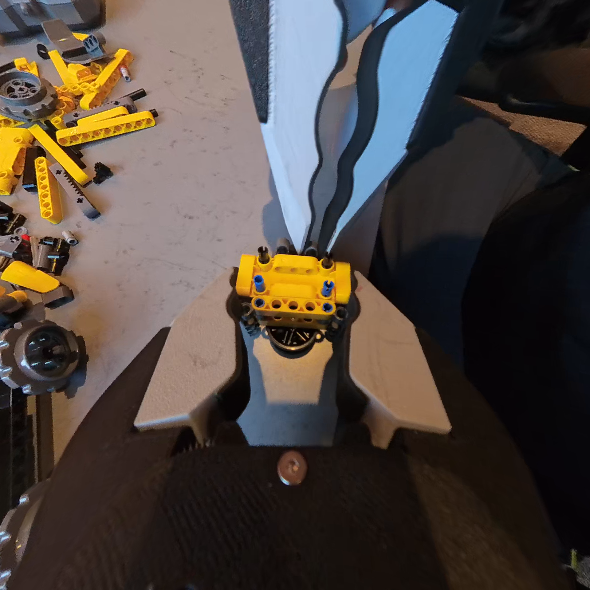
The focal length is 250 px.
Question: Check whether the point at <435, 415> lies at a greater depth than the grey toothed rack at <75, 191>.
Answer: No

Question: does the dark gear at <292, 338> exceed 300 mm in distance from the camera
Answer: No

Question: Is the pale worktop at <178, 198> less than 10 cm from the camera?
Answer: No

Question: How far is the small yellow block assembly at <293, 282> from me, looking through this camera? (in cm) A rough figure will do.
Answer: 13

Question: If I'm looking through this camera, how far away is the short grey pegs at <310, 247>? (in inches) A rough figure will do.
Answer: 5

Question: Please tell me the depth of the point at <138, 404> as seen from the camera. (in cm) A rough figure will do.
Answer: 7

